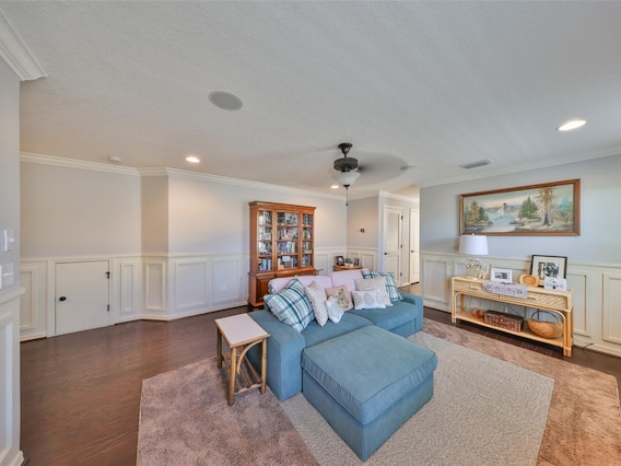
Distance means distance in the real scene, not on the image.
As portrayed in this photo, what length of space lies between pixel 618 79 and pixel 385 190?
12.6ft

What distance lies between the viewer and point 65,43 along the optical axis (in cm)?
129

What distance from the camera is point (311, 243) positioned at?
502 centimetres

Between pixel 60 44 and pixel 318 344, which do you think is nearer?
pixel 60 44

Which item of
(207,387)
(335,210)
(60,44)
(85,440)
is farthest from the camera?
(335,210)

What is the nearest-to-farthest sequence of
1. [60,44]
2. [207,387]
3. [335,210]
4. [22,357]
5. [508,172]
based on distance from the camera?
[60,44] → [207,387] → [22,357] → [508,172] → [335,210]

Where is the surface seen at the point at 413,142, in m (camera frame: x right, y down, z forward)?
(1.13, -0.98, 2.46)

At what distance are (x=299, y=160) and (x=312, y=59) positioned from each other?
179cm

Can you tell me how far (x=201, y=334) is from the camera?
3273 millimetres

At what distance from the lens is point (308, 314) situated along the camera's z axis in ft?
8.04

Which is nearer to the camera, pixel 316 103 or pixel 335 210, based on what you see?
pixel 316 103

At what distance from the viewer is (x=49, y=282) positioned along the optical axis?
322 centimetres

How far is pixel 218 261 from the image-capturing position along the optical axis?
13.9 feet

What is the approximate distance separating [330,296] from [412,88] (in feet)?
7.25

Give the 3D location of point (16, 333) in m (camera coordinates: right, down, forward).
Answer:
(-1.74, 0.59, 1.45)

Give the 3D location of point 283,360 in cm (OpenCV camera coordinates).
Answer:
(-21, 106, 193)

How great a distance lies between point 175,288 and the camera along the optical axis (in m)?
3.83

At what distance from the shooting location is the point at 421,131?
2202 mm

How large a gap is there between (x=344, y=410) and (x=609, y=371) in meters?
2.90

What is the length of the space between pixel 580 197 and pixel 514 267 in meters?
1.13

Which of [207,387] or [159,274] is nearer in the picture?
[207,387]

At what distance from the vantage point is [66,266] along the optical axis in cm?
333

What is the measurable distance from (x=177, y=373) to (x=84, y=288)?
89.0 inches
